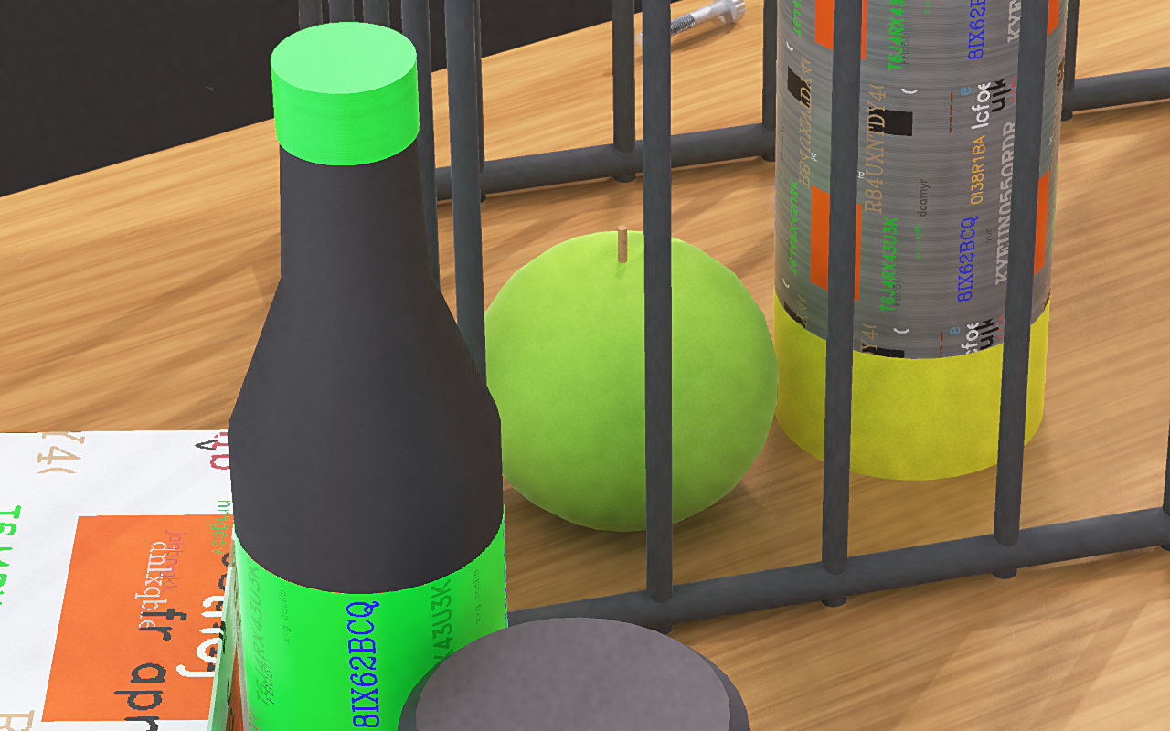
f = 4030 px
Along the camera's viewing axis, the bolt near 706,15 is one hundred thirty centimetres out.
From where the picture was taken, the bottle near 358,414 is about eighty-five centimetres away.
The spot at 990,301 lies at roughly one hundred seven centimetres from the camera.
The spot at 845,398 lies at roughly one hundred two centimetres from the camera.
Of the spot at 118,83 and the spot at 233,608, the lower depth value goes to the spot at 233,608.
